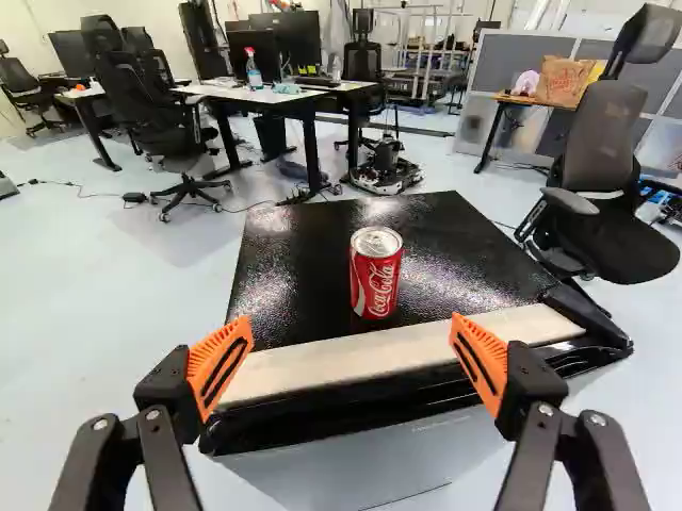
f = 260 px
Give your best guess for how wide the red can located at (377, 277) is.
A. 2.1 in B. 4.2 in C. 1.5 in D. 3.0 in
A. 2.1 in
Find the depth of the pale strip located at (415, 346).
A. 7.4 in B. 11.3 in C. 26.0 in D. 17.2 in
B. 11.3 in
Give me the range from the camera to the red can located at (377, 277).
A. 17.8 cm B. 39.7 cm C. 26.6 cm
C. 26.6 cm
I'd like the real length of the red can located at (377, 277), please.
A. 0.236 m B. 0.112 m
B. 0.112 m
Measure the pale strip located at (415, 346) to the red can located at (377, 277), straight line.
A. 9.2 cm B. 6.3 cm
A. 9.2 cm
